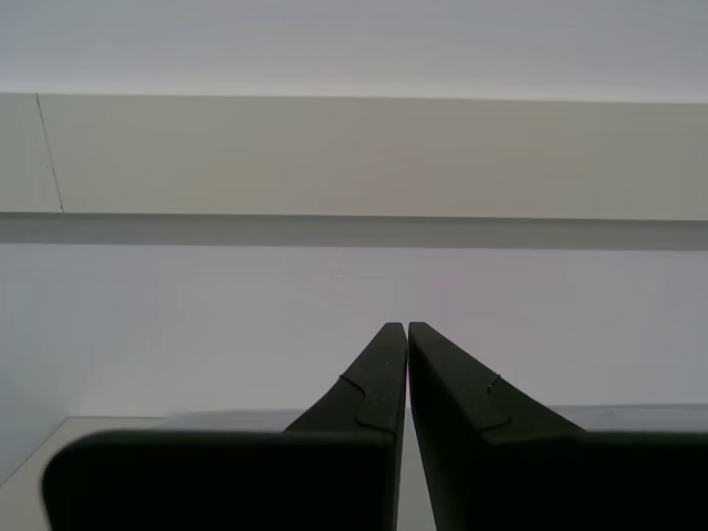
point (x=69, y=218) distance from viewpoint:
51 centimeters
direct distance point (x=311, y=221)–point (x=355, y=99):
16 centimeters
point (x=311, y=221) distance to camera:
51 centimeters
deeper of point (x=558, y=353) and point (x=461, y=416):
point (x=558, y=353)
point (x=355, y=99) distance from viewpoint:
41 centimeters
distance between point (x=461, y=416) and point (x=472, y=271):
49 centimeters
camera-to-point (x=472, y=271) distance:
54 centimeters
